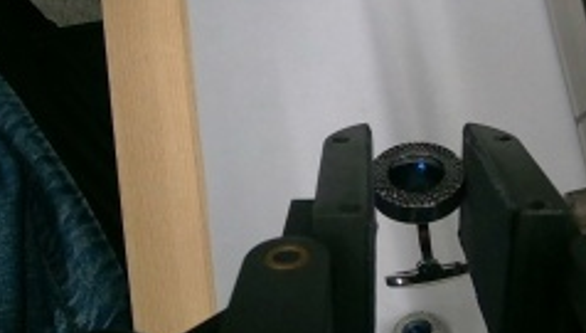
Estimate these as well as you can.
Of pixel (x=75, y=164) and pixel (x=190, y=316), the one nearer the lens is pixel (x=190, y=316).
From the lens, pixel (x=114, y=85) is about 10 in away.
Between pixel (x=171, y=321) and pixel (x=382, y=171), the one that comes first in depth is pixel (x=382, y=171).
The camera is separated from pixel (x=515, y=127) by 8 in.
